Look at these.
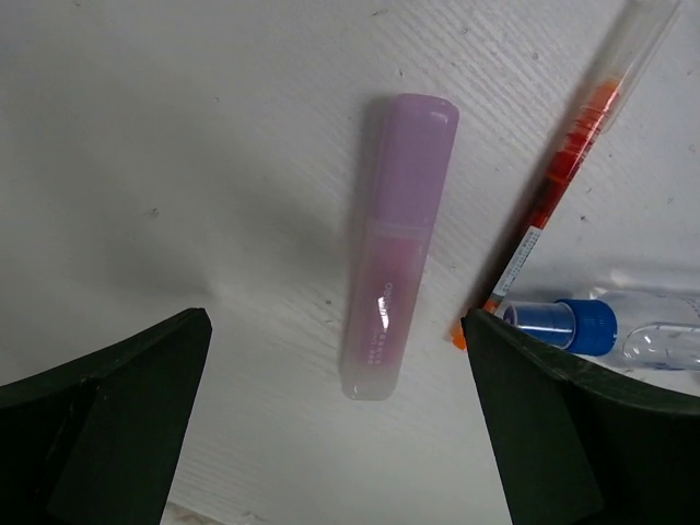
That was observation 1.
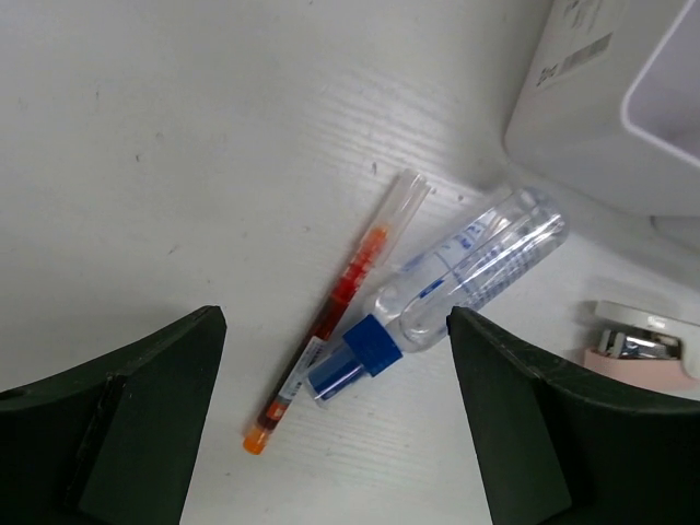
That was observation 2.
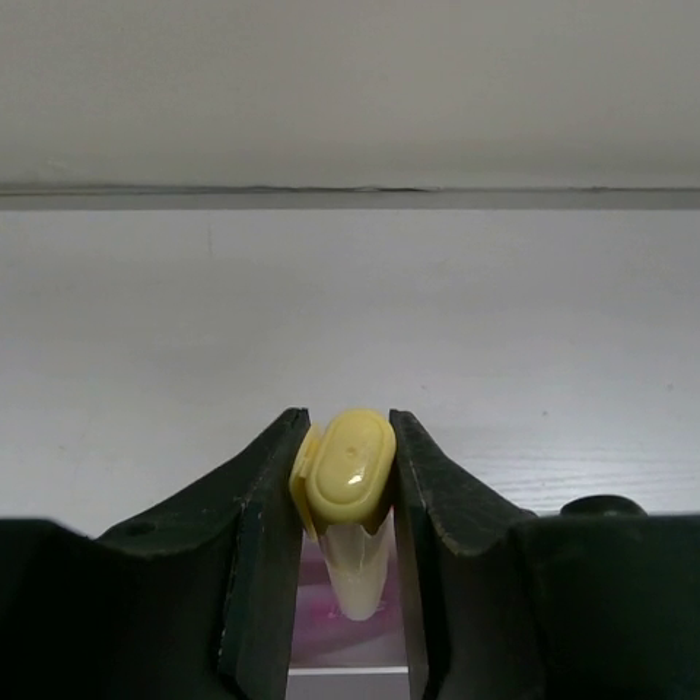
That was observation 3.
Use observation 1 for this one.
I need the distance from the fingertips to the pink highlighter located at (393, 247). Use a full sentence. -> The separation between the fingertips and the pink highlighter located at (393, 247) measures 3.1 cm.
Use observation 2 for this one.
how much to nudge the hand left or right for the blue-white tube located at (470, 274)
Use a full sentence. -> The lateral move that lines the hand up with the blue-white tube located at (470, 274) is 5.8 cm to the right.
